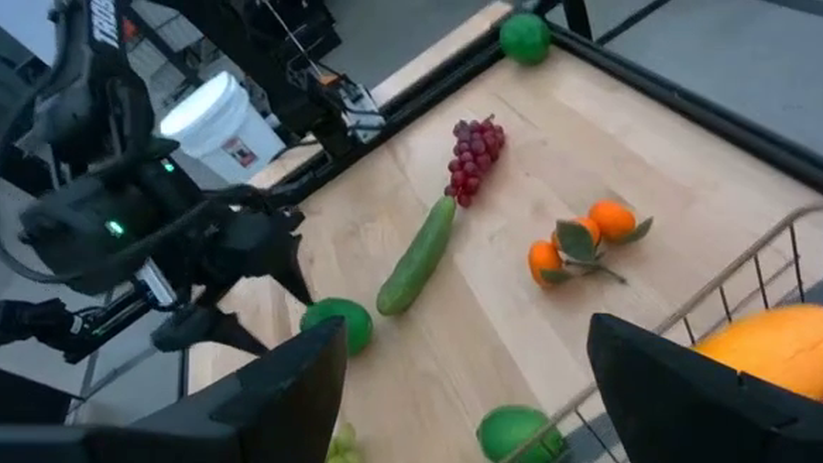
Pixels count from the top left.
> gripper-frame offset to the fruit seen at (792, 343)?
Right: 0.190 m, down: 0.076 m and forward: 0.116 m.
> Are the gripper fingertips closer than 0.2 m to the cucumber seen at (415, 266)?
No.
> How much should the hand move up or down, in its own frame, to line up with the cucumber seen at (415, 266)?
Down: 0.141 m.
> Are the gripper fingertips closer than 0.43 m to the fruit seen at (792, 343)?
Yes.
